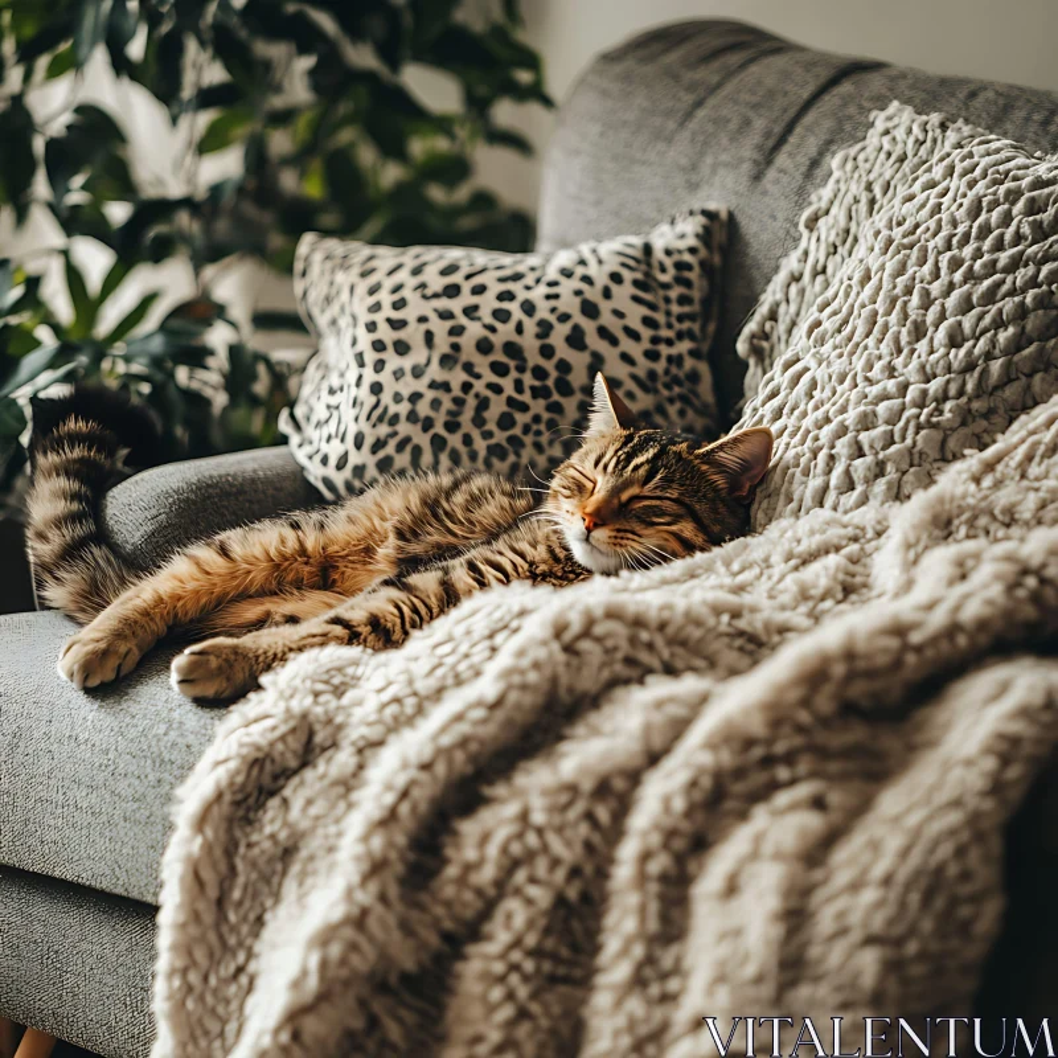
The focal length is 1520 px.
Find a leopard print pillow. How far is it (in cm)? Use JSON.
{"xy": [496, 351], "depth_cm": 147.1}
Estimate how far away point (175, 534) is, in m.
1.428
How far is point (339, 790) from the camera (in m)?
1.045
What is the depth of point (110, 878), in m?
1.207
